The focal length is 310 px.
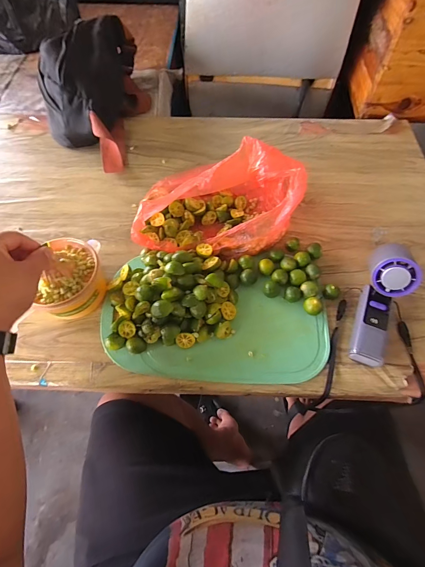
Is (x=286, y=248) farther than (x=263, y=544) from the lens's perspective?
Yes

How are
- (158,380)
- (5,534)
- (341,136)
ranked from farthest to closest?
(341,136) → (158,380) → (5,534)

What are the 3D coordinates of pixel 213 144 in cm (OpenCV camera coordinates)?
(0.2, -29.0, 63.7)

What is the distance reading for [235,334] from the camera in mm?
436

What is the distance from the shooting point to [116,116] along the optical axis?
0.669 meters

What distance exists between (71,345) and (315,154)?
0.590 metres

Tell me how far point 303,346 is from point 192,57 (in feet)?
2.470

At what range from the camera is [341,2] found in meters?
0.649

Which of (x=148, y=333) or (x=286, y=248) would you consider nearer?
(x=148, y=333)

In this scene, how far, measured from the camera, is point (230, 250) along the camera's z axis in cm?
49.1

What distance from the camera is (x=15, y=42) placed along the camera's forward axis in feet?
2.645

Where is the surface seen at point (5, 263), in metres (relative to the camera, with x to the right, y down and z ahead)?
(-0.212, -0.021, 0.313)

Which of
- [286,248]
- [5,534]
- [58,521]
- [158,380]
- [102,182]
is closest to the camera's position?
[5,534]

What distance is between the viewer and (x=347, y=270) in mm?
497

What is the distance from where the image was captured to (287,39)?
0.718 m

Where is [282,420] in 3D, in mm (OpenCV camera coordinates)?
(247, 480, 1072)

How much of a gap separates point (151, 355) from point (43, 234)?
11.73 inches

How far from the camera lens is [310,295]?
0.448 metres

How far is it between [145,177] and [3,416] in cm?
45.0

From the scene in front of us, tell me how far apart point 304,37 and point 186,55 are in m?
0.284

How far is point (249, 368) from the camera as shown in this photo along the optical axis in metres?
0.420

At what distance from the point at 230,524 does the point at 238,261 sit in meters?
0.335

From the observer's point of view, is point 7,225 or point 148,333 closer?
point 148,333
